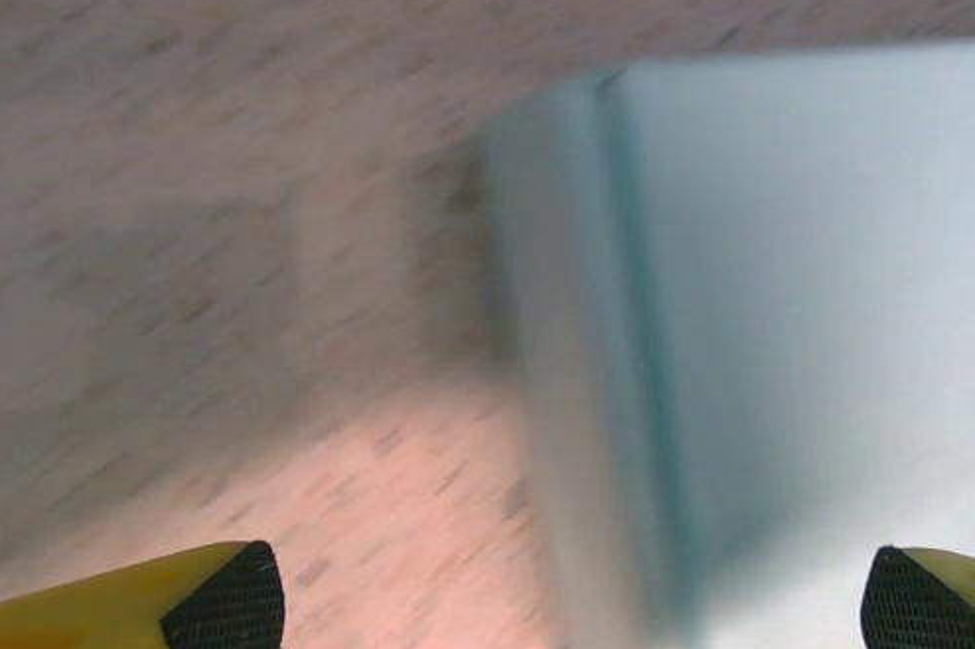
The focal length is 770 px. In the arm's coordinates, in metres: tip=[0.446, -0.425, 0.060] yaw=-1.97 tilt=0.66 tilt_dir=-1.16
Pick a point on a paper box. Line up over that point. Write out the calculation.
Paper box: at (881, 324)
Where the gripper would land: (463, 504)
Gap right in the image ~ 0.049 m
Gap up in the image ~ 0.031 m
Image right, in the arm's axes = (cos(yaw), sin(yaw)) = (cos(-1.97), sin(-1.97)) = (-0.389, -0.921)
Image up, in the arm's axes = (-sin(yaw), cos(yaw)) = (0.921, -0.389)
Move = gap right * image right + gap up * image up = 0.049 * (-0.389, -0.921) + 0.031 * (0.921, -0.389) = (0.009, -0.057) m
Target = tip + move = (0.446, -0.425) + (0.009, -0.057) = (0.455, -0.482) m
Distance to move = sqrt(0.009**2 + (-0.057)**2) = 0.058 m
Already lined up (within 0.02 m)? 0.058 >= 0.02, so no
